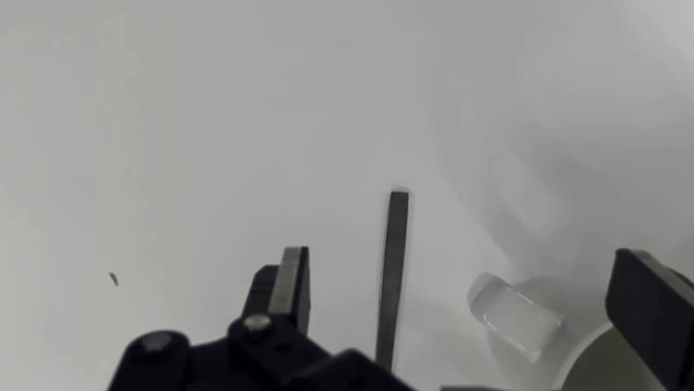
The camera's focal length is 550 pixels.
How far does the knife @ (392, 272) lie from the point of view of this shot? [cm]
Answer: 29.7 centimeters.
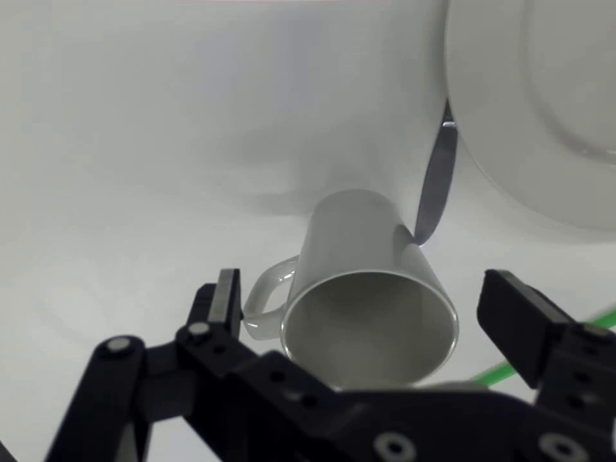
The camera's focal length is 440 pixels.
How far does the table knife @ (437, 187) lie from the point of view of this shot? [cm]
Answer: 29.8 centimeters.
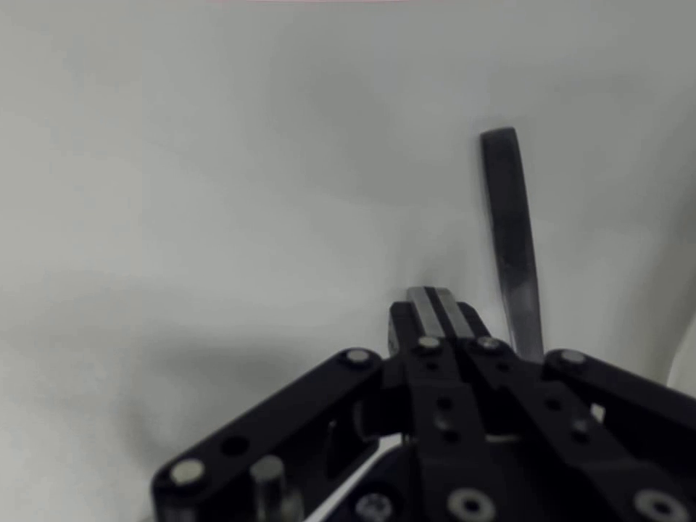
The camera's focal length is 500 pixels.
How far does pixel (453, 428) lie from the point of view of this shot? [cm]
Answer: 8.8 centimeters.
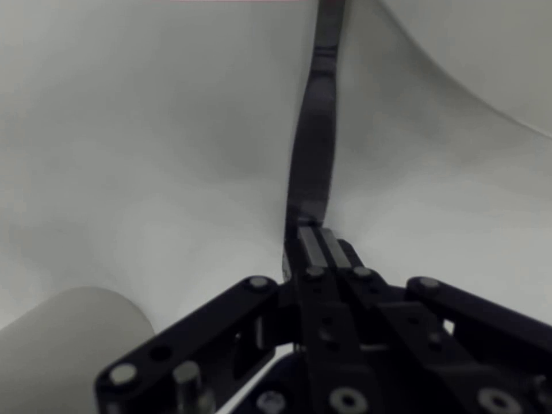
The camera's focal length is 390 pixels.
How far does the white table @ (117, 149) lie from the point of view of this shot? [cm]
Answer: 16.2 centimeters.
